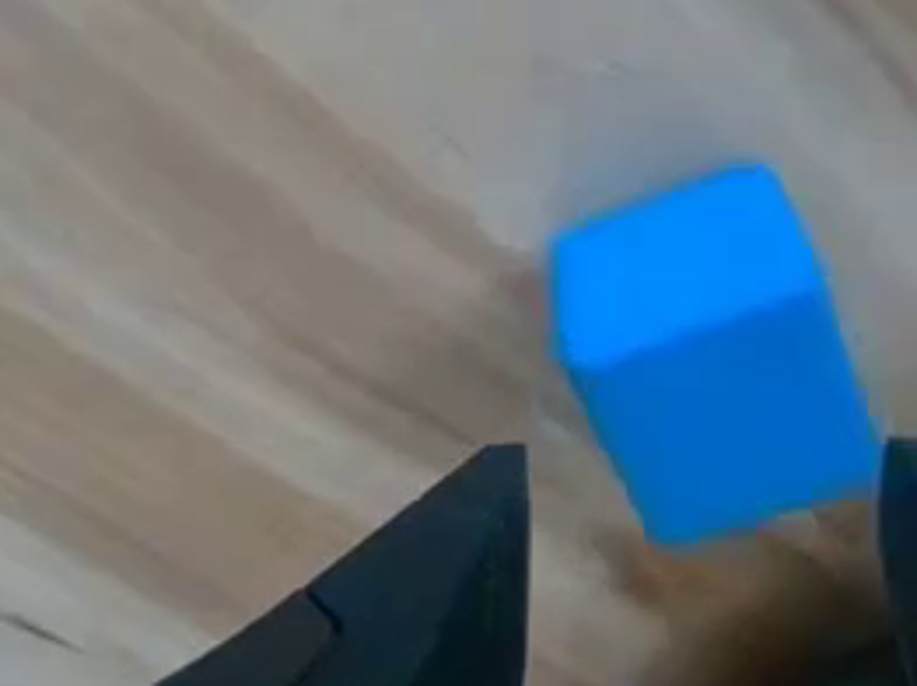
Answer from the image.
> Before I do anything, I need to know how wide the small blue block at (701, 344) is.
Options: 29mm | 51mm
29mm
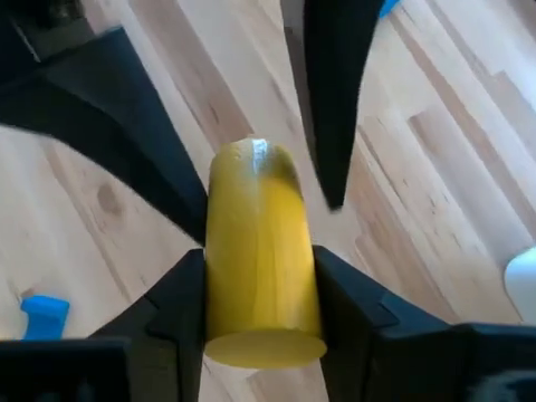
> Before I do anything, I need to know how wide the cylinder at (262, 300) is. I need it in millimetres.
27mm
